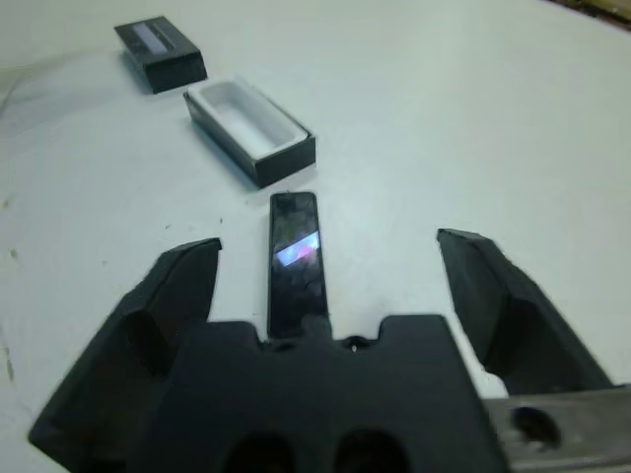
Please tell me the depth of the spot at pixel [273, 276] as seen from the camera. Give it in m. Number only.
0.143
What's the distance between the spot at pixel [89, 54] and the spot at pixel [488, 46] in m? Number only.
0.441
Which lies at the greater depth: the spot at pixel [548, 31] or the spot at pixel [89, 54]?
spot at pixel [548, 31]
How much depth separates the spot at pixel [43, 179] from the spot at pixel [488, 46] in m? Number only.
0.130
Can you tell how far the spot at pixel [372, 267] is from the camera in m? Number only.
0.163
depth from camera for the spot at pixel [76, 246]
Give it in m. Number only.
0.166
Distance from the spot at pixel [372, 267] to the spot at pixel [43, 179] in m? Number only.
0.230
